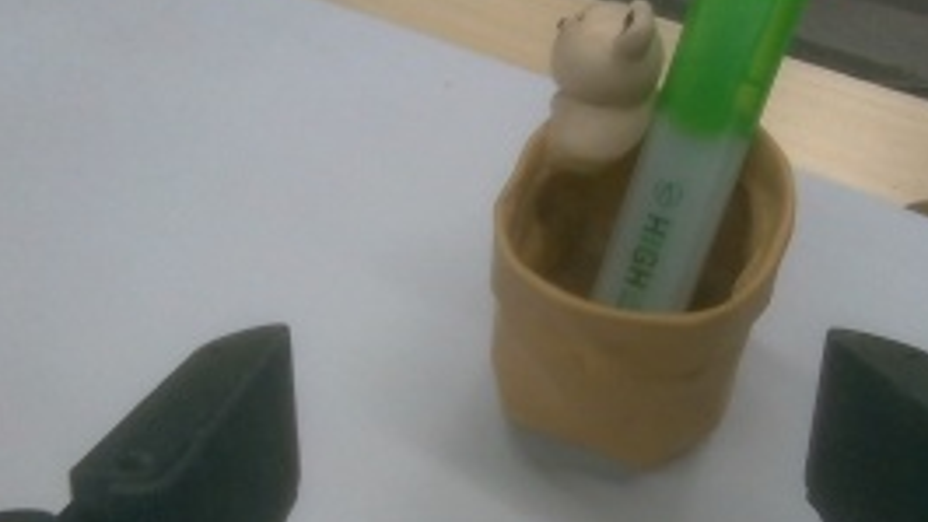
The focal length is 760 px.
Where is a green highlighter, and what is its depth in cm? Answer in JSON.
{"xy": [747, 8], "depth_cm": 16.8}
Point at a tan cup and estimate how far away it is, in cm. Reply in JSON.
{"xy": [614, 376], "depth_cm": 17.2}
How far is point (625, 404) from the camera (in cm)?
18.3
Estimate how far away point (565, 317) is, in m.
0.160
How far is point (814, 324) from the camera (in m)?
0.251
